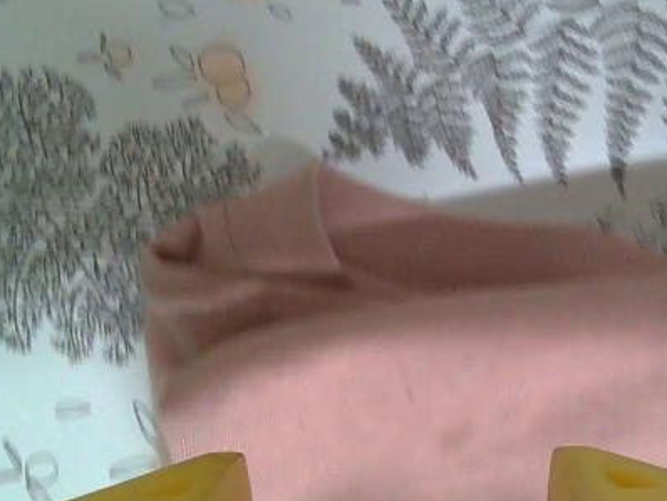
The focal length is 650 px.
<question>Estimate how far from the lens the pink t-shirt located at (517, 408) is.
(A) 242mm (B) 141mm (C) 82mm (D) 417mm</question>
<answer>B</answer>
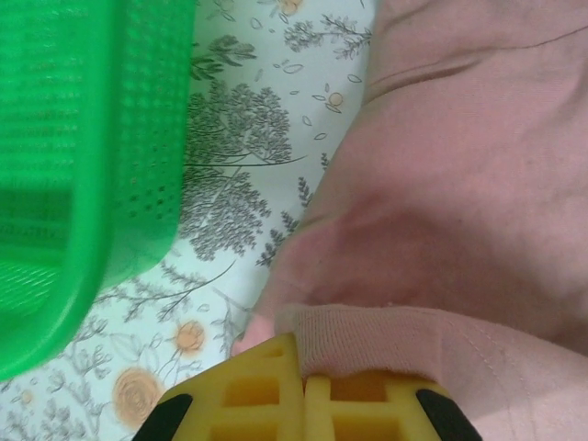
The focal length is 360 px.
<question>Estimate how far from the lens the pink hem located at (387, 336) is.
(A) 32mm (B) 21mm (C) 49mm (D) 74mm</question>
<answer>D</answer>
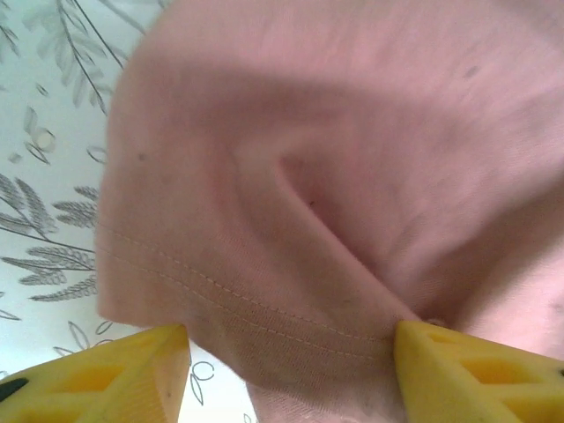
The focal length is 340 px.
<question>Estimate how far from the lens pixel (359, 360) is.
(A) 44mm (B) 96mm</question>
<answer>B</answer>
